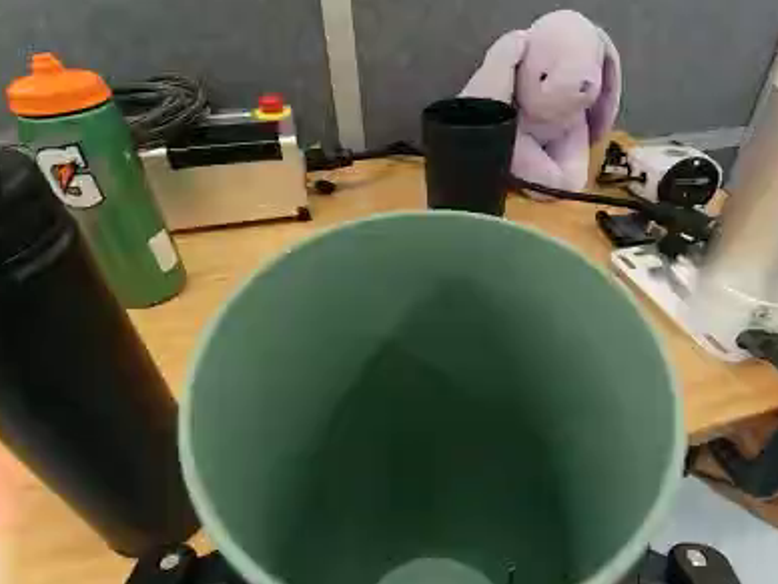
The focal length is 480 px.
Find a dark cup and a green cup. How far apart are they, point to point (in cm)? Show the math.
Dark cup: at (470, 131), depth ≈ 39.3 cm
Green cup: at (434, 442), depth ≈ 16.1 cm
Difference in the image plane ≈ 20.6 cm
Depth difference = 39.3 - 16.1 = 23.2 cm
Straight-line distance = √(difference in the image plane² + depth difference²) = √(20.6² + 23.2²) = 31.0 cm
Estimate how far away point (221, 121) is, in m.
0.57
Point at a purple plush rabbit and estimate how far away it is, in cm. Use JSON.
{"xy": [554, 67], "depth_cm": 55.8}
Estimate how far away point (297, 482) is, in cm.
12.5
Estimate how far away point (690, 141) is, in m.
0.98
